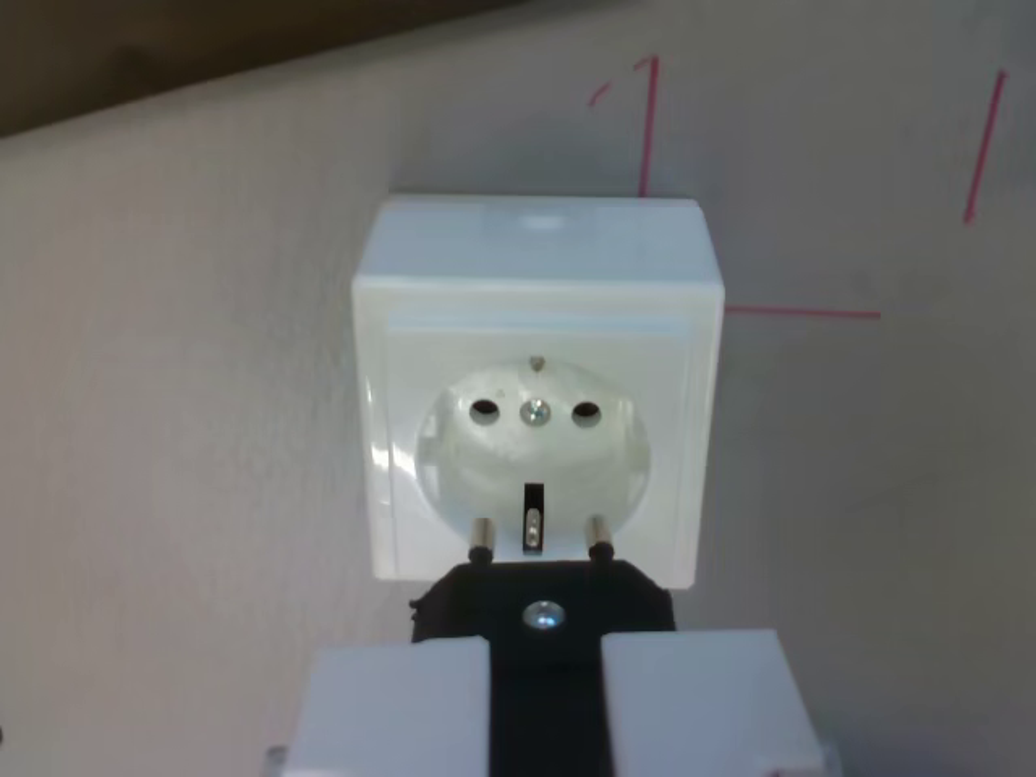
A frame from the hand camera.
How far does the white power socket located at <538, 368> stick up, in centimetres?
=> 5.0
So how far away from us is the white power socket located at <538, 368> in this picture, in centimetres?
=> 16.0
